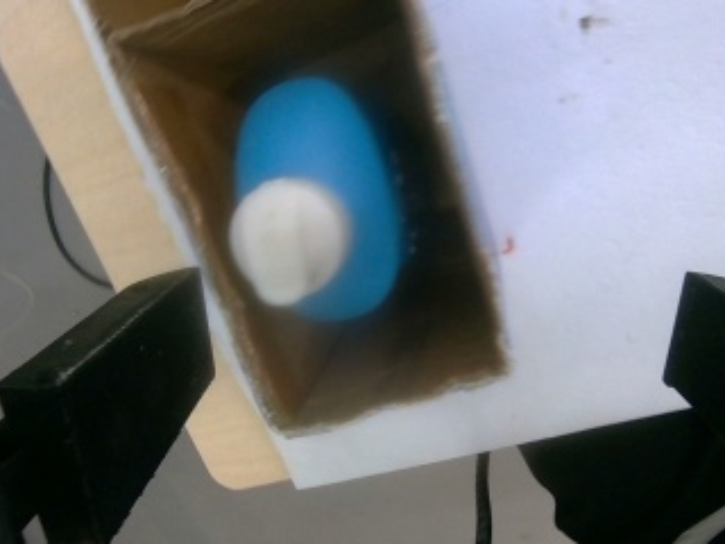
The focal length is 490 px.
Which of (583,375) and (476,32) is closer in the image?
(476,32)

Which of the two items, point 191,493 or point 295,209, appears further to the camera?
point 191,493

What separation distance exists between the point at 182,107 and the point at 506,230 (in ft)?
0.681

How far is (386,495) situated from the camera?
123.4cm

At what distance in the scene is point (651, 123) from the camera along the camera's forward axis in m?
0.279

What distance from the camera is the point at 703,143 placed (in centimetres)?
27.6

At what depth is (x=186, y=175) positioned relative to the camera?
17.5 centimetres

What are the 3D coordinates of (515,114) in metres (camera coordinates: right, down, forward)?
(0.093, -0.096, 0.294)

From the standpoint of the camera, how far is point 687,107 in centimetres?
27.3

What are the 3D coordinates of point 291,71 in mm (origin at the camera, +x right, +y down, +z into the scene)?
(-43, -121, 300)

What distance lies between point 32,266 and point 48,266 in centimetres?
4.4

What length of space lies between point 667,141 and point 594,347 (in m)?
0.137

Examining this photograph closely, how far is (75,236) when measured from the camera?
3.806 feet

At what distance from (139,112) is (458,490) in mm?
1221

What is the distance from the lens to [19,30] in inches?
13.97

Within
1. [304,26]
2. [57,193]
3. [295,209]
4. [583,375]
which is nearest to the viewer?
[295,209]

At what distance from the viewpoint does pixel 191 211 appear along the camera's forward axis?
0.568ft
